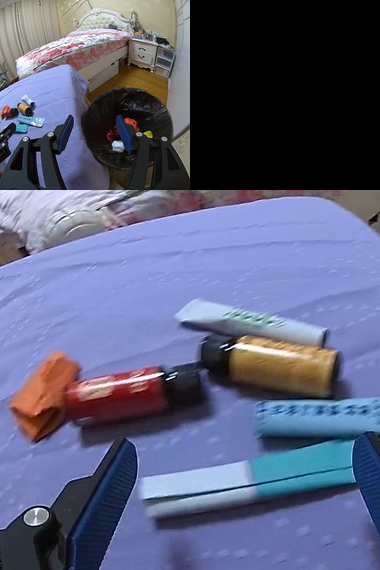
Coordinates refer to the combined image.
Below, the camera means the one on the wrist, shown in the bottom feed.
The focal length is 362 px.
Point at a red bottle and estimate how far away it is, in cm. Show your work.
Location: (132, 394)
Opposite edges: (132, 370), (141, 417)
Apparent size = sqrt((141 - 132)**2 + (417 - 370)**2) = 48 px
Actual size ~ 2.3 cm
Distance from the camera = focal length * actual size / apparent size = 362 * 2.3 / 48 = 17.3 cm
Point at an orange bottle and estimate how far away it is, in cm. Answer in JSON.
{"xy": [281, 365], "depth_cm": 16.8}
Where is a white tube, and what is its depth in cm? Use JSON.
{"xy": [251, 321], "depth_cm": 20.2}
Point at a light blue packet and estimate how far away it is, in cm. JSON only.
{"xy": [347, 416], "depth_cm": 15.5}
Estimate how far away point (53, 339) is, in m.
0.23
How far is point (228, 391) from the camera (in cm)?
18.4
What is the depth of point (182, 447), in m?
0.16
